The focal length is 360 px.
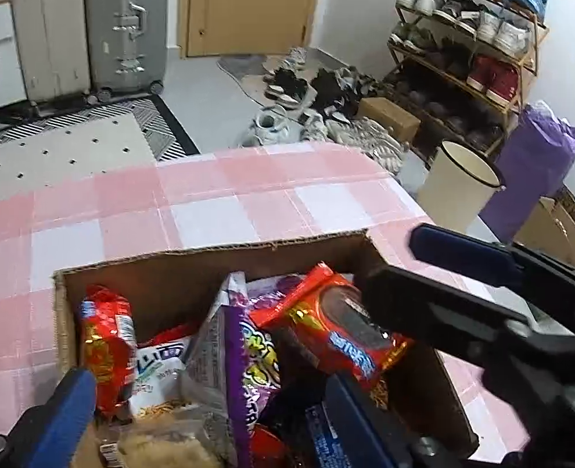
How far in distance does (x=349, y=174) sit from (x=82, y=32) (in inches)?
60.47

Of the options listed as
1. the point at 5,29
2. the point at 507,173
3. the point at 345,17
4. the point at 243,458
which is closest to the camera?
the point at 243,458

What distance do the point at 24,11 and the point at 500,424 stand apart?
1.922m

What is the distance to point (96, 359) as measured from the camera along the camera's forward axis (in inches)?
6.50

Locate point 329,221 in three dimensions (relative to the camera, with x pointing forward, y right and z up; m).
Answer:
(0.431, 0.051, 0.015)

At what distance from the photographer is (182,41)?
227.7 cm

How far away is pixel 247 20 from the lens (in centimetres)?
241.1

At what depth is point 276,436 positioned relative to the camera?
18.6 centimetres

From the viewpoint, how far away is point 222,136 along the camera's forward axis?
161.0 centimetres

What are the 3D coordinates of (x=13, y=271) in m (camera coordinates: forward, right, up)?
(0.268, -0.258, -0.028)

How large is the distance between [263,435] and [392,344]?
9.0 centimetres

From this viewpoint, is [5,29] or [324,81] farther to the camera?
[324,81]

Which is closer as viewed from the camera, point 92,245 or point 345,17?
point 92,245

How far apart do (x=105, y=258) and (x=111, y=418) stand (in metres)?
0.176

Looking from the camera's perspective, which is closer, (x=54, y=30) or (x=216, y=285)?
(x=216, y=285)

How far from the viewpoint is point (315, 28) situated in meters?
2.761

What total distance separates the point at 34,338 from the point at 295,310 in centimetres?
21.3

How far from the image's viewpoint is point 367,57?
2457mm

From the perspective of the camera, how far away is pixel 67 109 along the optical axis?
154.0cm

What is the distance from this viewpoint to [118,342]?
16.9 centimetres

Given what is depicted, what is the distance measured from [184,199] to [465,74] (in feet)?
6.274

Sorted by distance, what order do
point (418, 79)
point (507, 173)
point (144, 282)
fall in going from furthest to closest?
point (418, 79) → point (507, 173) → point (144, 282)

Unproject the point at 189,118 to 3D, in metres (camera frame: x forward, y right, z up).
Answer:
(1.678, -0.462, 0.580)
